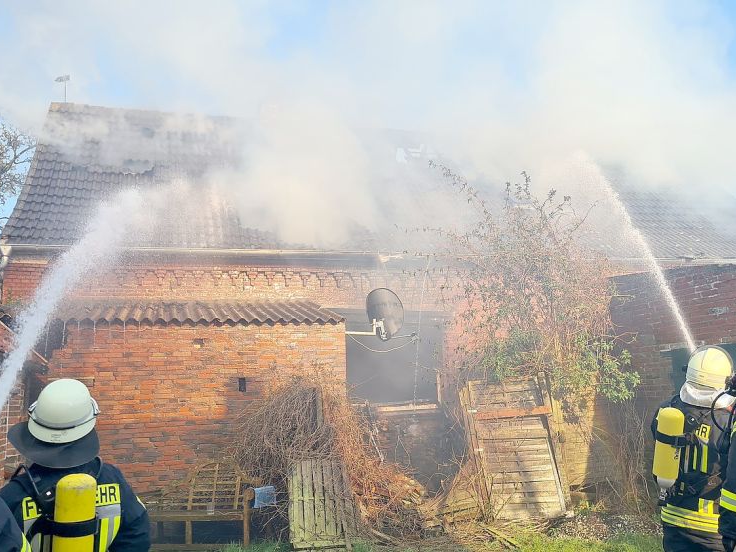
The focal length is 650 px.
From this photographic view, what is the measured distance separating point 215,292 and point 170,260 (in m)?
1.02

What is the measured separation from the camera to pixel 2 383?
7.60 m

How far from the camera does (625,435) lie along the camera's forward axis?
29.6 ft

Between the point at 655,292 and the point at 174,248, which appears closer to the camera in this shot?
the point at 655,292

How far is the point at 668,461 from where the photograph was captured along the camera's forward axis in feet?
13.3

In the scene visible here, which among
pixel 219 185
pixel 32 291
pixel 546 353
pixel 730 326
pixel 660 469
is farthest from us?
pixel 219 185

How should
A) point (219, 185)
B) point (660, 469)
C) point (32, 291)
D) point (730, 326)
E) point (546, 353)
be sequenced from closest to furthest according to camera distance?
point (660, 469) → point (730, 326) → point (546, 353) → point (32, 291) → point (219, 185)

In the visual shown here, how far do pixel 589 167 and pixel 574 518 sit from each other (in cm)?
1134

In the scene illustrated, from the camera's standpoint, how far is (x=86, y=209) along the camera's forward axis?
12998 millimetres

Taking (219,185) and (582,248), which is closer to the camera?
(582,248)

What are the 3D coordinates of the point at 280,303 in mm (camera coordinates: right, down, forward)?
(-1638, 517, 12275)

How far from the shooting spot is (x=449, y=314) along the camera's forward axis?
12888 mm

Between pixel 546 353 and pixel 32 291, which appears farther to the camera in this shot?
pixel 32 291

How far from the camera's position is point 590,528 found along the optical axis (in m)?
7.99

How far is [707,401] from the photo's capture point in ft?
13.4

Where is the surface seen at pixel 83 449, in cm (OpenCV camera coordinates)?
(-124, 76, 290)

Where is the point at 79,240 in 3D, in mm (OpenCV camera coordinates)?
(-5304, -654, 12205)

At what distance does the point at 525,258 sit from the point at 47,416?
8.18m

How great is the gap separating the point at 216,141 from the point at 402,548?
1174 cm

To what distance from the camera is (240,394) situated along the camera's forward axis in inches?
400

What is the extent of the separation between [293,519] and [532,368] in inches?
161

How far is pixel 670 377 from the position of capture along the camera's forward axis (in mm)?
8919

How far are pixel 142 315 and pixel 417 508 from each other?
519 centimetres
